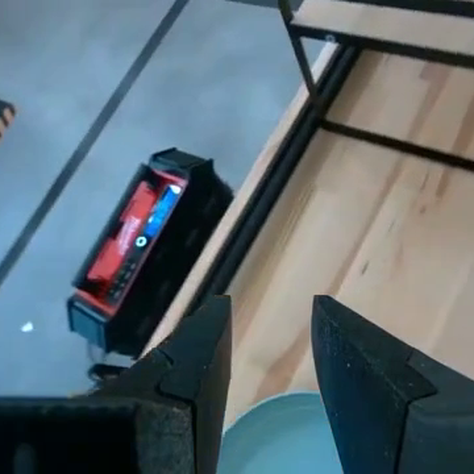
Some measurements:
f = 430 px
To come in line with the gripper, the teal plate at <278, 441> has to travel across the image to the left.
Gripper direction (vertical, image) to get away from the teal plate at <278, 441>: up.
